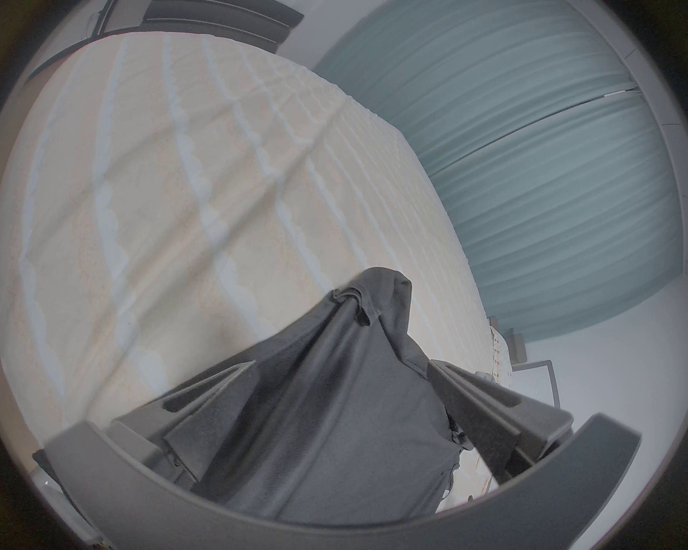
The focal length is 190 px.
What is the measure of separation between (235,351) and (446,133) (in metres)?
1.586

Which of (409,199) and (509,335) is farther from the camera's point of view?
(509,335)

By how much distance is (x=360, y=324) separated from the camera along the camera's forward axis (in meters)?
0.197

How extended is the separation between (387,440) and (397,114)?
5.693 ft

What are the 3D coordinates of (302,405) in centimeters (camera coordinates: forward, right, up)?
(12.5, -3.2, -10.2)

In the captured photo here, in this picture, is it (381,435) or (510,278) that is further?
(510,278)

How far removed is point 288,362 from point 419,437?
25.5 centimetres

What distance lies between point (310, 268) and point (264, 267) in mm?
46

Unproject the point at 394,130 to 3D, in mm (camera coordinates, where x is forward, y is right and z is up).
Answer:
(844, 284, 794)

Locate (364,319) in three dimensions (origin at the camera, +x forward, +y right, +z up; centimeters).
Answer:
(18.6, 2.2, -4.6)

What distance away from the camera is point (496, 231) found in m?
1.091

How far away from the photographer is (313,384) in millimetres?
136

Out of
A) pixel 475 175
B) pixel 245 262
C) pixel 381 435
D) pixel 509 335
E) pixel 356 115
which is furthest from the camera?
pixel 509 335

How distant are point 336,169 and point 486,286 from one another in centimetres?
157.2

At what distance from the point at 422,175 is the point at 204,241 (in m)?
1.000

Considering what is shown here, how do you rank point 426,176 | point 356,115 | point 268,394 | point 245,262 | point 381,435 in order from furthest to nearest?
point 426,176
point 356,115
point 381,435
point 245,262
point 268,394

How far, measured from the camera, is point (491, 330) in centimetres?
111.0

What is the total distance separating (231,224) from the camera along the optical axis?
12.9 cm

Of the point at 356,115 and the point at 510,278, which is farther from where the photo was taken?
the point at 510,278

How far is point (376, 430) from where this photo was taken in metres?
0.166

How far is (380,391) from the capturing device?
0.188 metres

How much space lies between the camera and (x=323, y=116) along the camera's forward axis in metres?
0.291

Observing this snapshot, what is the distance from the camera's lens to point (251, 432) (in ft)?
0.303
